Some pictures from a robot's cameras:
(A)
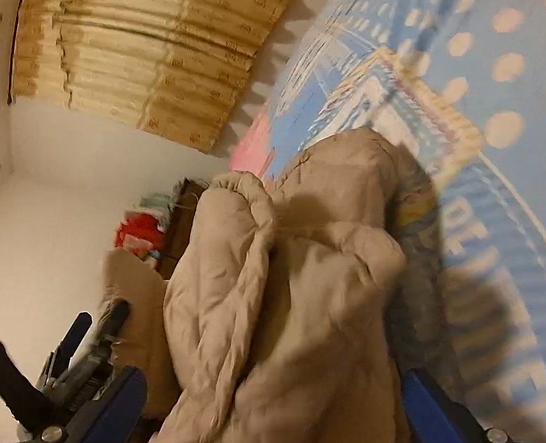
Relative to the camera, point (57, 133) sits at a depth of 2.1 m.
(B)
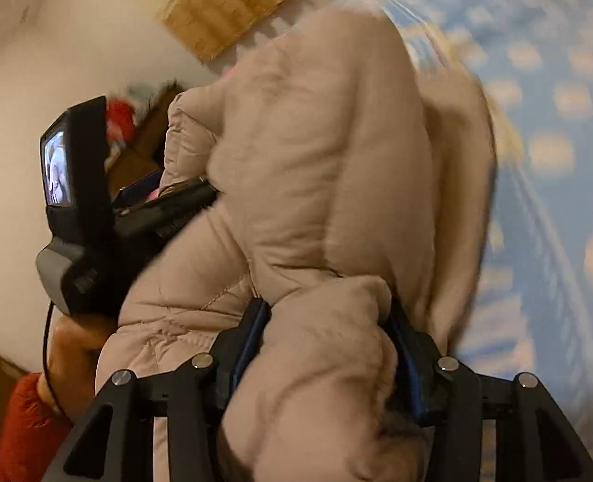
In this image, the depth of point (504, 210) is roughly 0.1 m.
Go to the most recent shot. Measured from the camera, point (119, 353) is 0.1 m away.
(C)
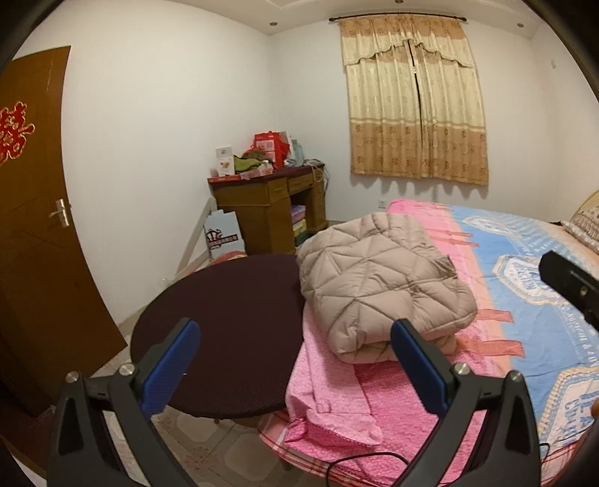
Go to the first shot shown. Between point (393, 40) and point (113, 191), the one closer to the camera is point (393, 40).
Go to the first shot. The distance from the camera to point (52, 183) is 2.4 m.
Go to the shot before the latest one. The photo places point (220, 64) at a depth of 1.8 m.
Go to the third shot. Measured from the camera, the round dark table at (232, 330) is 0.4 m away.
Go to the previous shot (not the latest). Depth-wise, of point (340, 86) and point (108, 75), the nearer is point (340, 86).
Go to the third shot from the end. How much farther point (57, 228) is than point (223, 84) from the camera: 0.3 m.
